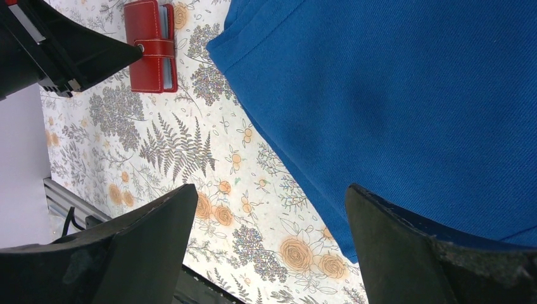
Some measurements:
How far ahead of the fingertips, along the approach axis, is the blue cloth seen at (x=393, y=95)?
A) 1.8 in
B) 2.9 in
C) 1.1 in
B)
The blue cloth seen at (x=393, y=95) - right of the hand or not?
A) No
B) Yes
B)
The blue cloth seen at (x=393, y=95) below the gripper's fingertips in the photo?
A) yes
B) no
B)
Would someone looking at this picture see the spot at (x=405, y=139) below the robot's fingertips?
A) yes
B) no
B)
